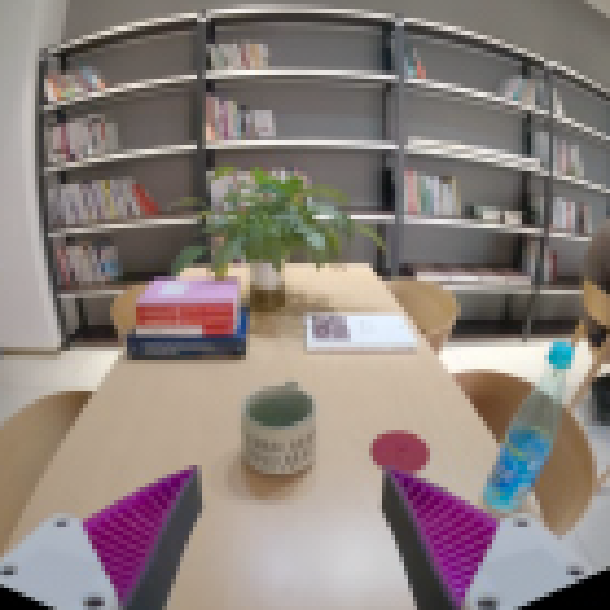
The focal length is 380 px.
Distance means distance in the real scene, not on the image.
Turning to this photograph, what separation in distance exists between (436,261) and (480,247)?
0.363m

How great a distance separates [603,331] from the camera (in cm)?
148.6

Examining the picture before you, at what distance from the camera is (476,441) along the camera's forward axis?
529 millimetres

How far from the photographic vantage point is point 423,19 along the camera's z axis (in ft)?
5.493

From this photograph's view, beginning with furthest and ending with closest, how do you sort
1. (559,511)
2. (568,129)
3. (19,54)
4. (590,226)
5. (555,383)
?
(590,226) → (568,129) → (19,54) → (559,511) → (555,383)

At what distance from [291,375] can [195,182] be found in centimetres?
190.2

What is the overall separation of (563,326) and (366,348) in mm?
2807

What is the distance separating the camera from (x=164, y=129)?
2101 mm

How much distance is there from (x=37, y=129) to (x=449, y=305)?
2.449m

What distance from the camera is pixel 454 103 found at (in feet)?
6.931

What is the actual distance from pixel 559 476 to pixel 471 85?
8.018ft

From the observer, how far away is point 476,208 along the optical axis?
2273 mm

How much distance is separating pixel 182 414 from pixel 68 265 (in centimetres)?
220.6

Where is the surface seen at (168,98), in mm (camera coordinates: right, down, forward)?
(-826, -1299, 2033)

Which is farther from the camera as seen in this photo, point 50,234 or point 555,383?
point 50,234

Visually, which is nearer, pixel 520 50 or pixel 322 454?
pixel 322 454

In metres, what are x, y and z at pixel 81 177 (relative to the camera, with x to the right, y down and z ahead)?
(-1.477, -0.873, 2.146)

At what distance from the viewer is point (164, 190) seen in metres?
2.251

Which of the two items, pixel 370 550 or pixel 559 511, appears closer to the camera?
pixel 370 550

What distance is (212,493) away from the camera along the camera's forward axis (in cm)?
43.4

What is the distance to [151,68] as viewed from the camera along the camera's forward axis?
6.342 ft

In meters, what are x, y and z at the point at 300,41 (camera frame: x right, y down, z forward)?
(-0.005, -1.634, 1.961)

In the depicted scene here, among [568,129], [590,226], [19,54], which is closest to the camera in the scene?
[19,54]
